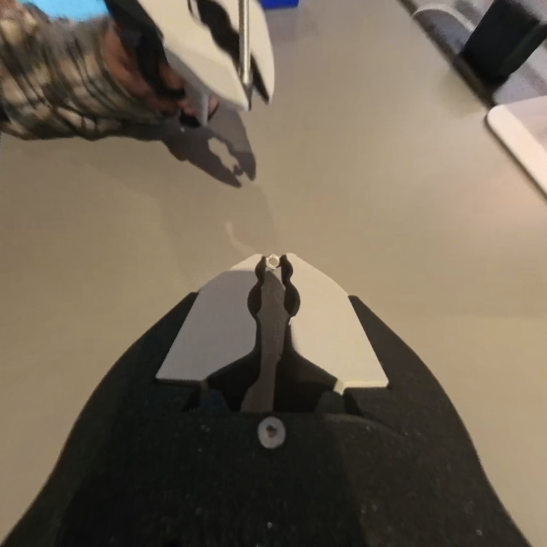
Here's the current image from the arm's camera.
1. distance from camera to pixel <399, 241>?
231 mm
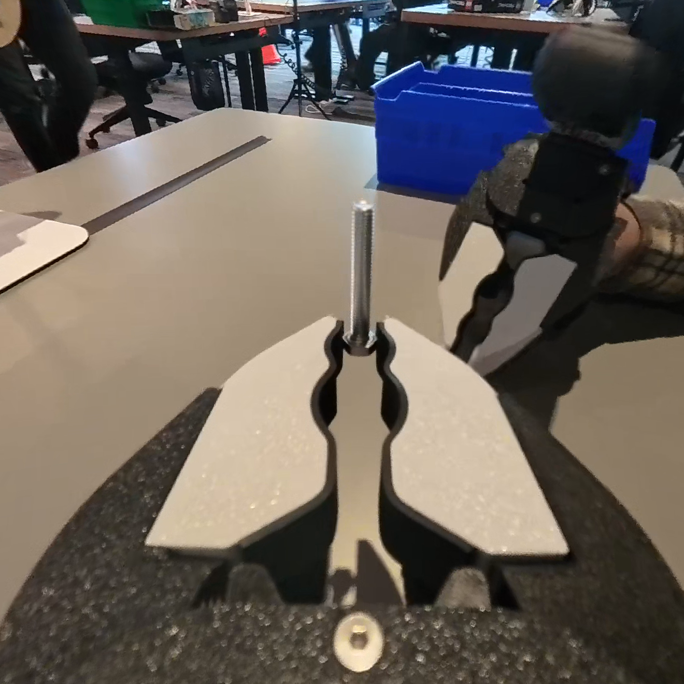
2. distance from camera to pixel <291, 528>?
66 mm
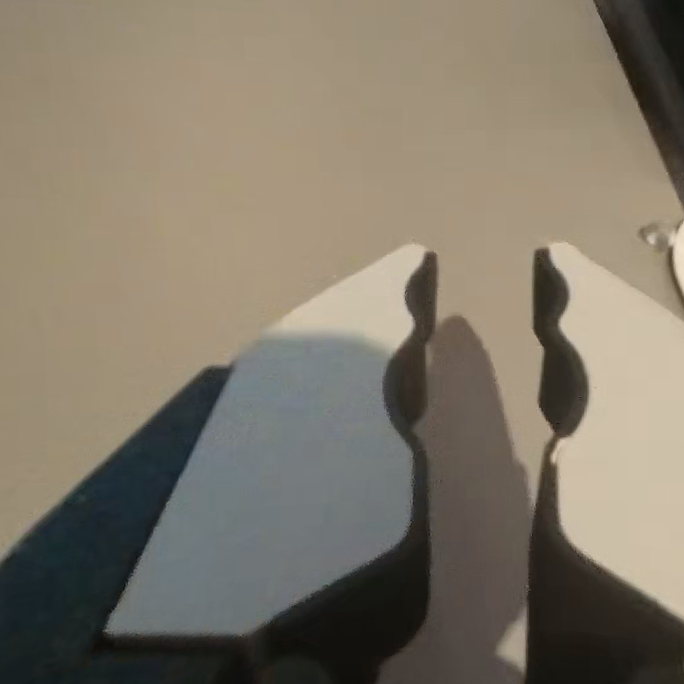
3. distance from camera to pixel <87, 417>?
203 mm
